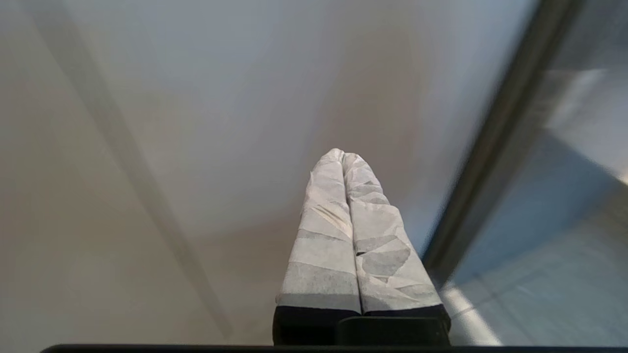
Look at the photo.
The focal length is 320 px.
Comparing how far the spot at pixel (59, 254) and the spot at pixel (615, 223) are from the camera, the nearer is the spot at pixel (59, 254).
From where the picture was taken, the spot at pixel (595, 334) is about 83 cm away.
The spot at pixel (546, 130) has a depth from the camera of 51 cm.
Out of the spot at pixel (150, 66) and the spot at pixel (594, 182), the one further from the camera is the spot at pixel (594, 182).
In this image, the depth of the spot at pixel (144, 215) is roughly 40 cm.
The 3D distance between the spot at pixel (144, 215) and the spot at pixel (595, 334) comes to 111 cm.
